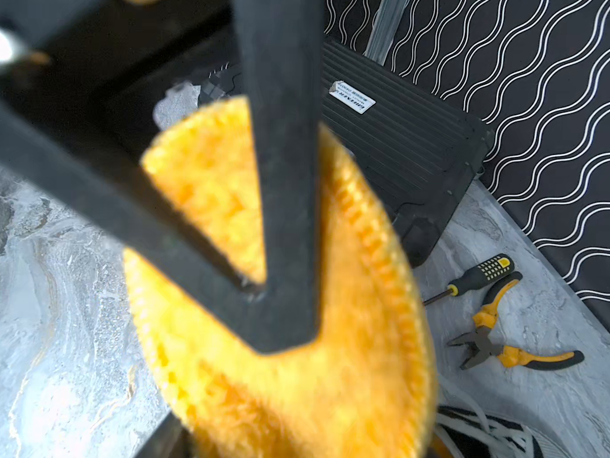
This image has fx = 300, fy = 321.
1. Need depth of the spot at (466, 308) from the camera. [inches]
~15.1 in
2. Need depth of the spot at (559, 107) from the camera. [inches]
~17.3 in
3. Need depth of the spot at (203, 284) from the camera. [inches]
~2.4 in
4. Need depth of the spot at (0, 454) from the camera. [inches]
~8.7 in
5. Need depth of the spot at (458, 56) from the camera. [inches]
~22.0 in
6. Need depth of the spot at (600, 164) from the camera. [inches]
~16.1 in
